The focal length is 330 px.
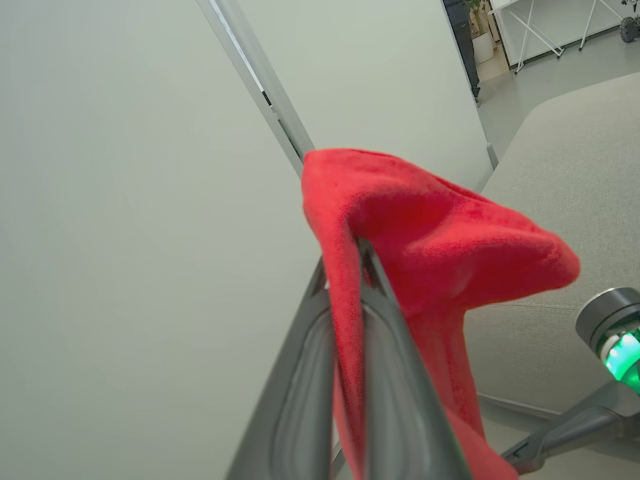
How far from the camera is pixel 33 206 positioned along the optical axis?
0.428 m

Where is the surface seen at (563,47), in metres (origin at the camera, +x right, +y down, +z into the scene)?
(2.535, -2.005, 3.071)

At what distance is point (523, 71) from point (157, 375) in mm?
4285

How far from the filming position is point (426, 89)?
1.086 metres

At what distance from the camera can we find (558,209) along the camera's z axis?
1.846 feet

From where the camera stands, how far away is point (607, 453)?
52.0cm

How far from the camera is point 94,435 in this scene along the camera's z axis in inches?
18.47

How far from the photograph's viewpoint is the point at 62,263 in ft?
1.483

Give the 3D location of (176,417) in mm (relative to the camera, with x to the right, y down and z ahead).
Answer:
(-233, 289, 541)

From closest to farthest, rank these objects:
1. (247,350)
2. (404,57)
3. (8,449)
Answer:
(8,449)
(247,350)
(404,57)

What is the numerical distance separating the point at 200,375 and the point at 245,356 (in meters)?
0.086

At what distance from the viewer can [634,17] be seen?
90.28 inches

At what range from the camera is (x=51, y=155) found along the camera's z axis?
43.9 cm

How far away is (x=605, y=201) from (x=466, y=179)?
0.730m

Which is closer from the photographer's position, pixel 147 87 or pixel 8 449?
pixel 8 449

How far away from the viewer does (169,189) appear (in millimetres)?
552

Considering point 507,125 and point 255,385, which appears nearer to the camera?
point 255,385

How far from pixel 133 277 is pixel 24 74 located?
0.307 m

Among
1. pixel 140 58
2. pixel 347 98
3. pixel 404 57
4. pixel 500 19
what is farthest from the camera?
pixel 500 19

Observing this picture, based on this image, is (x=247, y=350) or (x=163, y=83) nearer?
(x=163, y=83)

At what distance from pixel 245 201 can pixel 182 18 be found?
1.112ft

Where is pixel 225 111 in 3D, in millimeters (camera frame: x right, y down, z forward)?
(-180, -247, 623)

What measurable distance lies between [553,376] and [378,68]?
86.7 centimetres
